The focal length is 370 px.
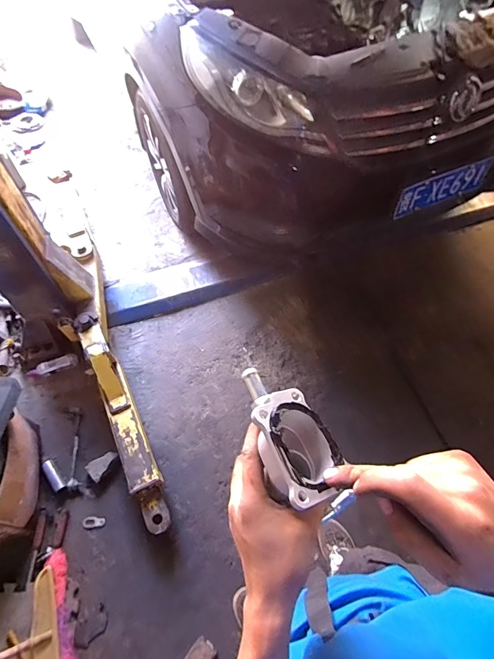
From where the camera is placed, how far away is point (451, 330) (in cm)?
177.8

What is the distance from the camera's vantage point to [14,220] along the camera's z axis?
4.087 feet

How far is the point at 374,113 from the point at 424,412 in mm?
1229

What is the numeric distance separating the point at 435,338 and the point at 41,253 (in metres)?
1.736

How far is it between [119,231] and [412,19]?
1.809m

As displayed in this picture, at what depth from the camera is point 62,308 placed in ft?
5.122

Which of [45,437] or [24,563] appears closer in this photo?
[24,563]

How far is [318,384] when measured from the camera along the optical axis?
1646 millimetres

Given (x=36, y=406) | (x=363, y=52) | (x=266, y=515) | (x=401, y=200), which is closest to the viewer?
(x=266, y=515)

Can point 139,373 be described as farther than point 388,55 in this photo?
Yes

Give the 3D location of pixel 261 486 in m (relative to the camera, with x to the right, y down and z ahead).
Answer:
(0.013, 0.138, 0.330)

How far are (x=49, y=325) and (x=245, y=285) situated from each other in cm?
94.2

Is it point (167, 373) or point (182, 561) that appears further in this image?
point (167, 373)

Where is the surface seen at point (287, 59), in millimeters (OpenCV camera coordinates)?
(130, -877, 1212)

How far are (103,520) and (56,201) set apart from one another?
6.293ft

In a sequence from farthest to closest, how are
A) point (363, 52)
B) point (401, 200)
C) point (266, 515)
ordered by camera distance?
point (401, 200), point (363, 52), point (266, 515)

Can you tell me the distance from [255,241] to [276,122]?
0.536 metres

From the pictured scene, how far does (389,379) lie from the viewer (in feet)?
5.582

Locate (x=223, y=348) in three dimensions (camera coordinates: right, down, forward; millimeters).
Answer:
(-114, 93, 1788)

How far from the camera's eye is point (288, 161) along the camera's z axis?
1.413m

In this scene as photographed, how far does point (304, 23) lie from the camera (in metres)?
1.767

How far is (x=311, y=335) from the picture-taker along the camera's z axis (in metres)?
1.876

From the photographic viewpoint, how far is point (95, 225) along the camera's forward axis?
227.4 cm
